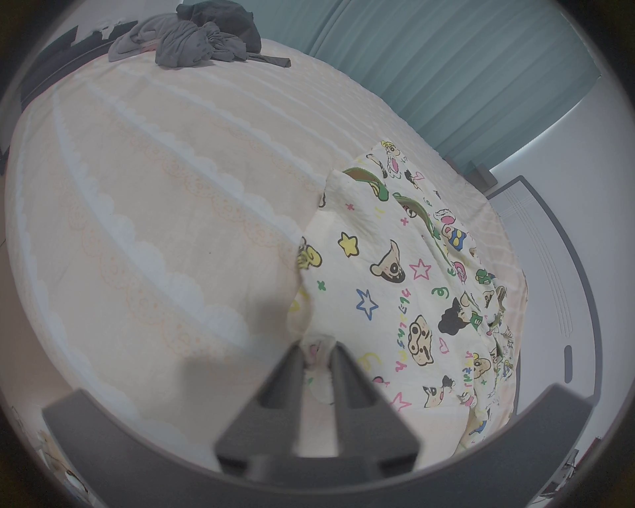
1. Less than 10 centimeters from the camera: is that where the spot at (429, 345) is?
No.
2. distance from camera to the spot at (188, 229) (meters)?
Around 0.090 meters.
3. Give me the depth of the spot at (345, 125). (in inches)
Around 10.7 inches.
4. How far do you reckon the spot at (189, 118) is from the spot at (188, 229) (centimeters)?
Around 13.8 centimeters.
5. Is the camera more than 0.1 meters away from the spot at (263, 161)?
Yes.
